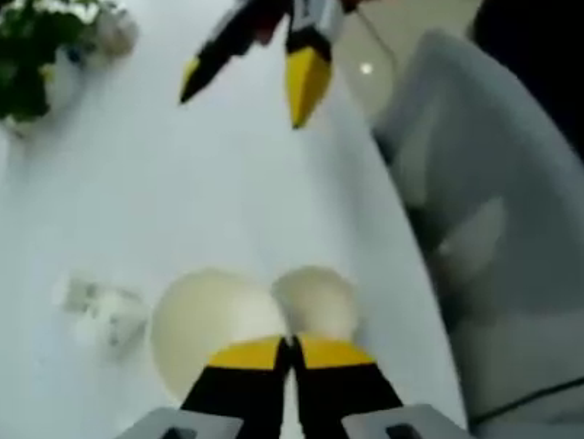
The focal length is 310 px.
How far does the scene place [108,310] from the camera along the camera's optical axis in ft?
0.977

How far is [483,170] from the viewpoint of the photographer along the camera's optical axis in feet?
0.823

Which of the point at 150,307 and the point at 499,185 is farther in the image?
the point at 150,307

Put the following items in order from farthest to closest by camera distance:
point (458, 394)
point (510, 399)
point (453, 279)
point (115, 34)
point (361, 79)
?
point (361, 79) > point (115, 34) > point (453, 279) > point (458, 394) > point (510, 399)

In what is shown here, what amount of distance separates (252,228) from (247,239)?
0.043 feet

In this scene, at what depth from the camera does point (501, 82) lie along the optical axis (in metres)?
0.204

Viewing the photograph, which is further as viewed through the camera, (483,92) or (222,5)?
(222,5)

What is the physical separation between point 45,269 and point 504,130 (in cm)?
65.9

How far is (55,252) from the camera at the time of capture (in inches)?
16.19

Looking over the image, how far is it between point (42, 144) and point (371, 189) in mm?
703

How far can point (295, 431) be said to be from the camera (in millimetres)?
271

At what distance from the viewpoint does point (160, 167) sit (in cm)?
41.6

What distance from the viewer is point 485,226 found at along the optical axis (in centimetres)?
26.4

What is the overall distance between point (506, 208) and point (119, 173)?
512mm

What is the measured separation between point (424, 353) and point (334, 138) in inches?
10.69

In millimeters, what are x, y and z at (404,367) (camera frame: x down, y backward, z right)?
(151, -275, 115)

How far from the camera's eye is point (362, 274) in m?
0.316

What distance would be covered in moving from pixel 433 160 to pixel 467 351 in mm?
220

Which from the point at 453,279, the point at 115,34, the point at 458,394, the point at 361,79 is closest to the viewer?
the point at 458,394

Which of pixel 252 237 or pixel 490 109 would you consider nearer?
pixel 490 109

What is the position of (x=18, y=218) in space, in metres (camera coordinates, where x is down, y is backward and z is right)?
(0.008, -0.469, -0.585)

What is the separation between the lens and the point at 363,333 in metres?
0.296

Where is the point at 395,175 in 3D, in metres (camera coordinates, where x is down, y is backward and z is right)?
(-0.055, -0.378, 0.133)
